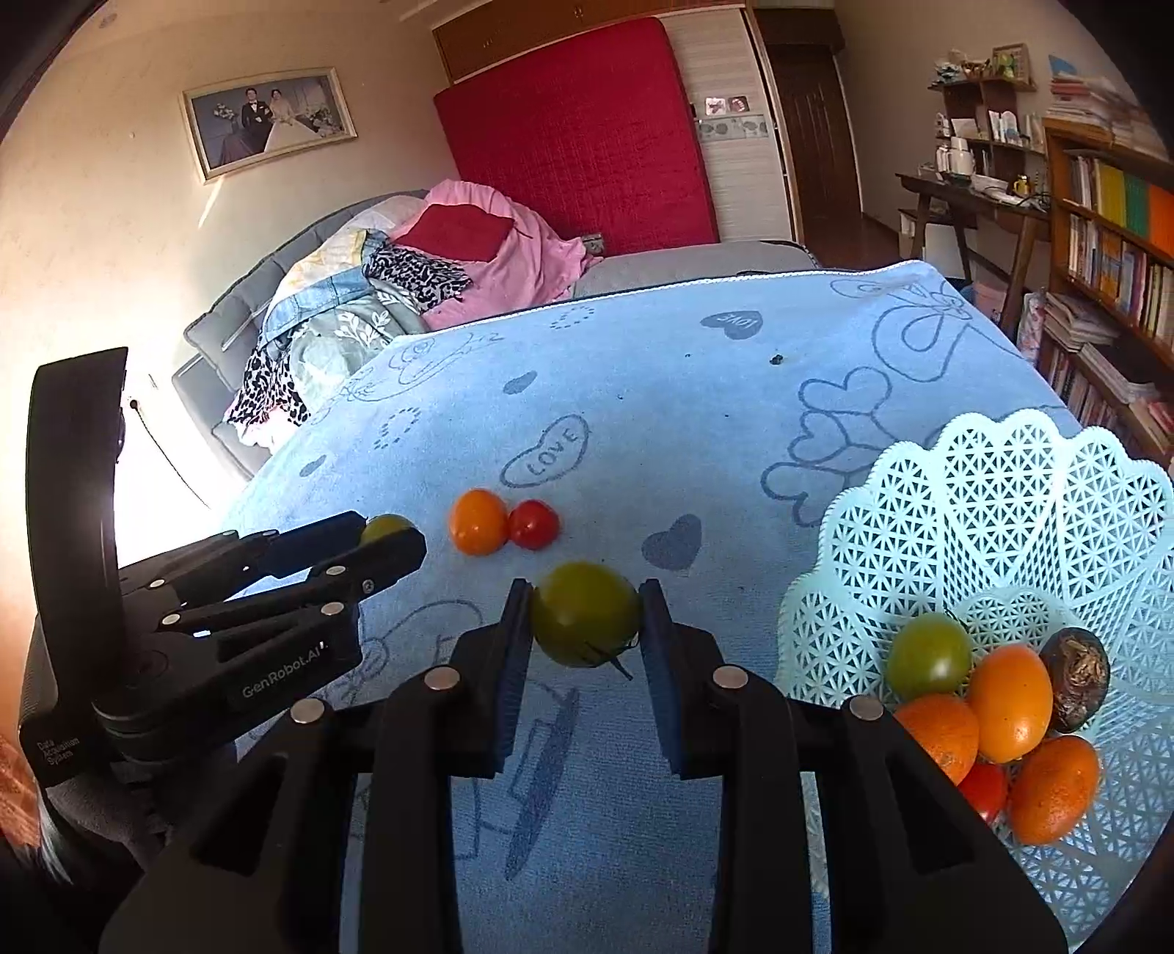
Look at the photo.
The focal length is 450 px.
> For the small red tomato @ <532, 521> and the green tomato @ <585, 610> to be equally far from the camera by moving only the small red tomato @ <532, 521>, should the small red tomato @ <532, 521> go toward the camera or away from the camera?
Toward the camera.
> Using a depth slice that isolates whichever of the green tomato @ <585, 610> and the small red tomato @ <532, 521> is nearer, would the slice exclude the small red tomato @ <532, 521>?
Yes.
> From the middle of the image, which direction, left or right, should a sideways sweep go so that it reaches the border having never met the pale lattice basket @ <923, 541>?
Left.
